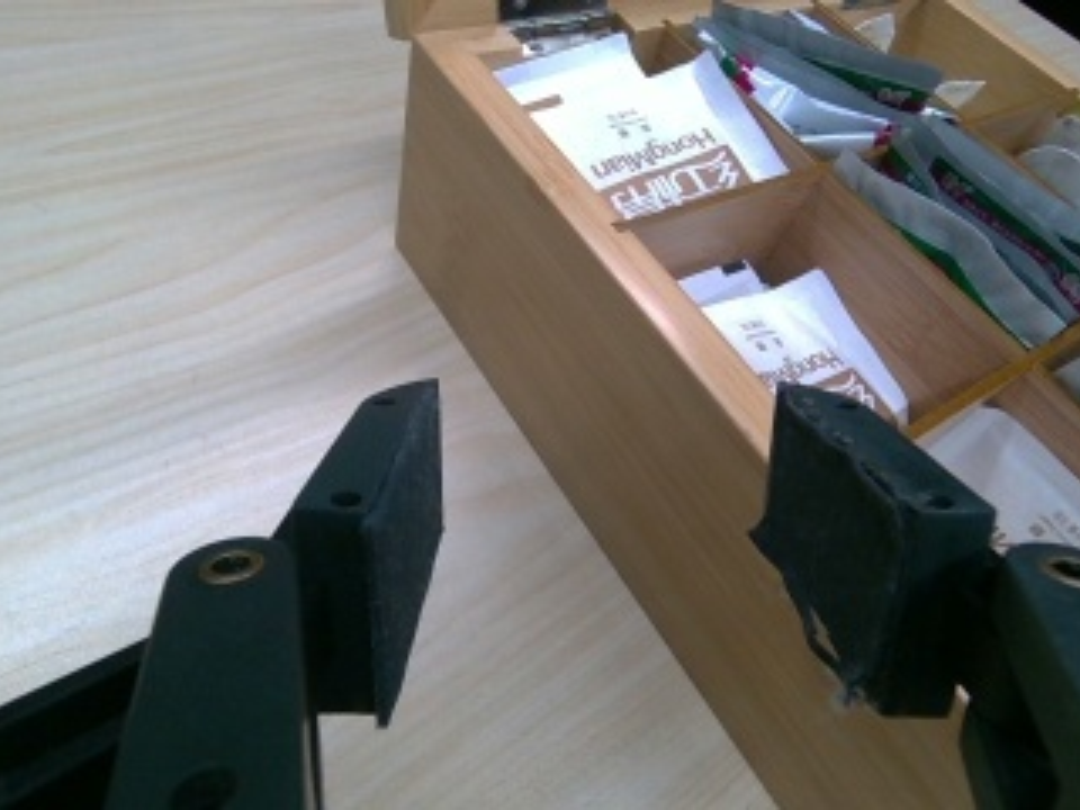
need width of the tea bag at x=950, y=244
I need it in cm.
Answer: 1.3 cm
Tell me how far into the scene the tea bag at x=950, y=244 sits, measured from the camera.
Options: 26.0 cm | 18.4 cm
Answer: 18.4 cm
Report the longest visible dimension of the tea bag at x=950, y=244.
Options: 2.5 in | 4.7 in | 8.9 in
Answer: 2.5 in
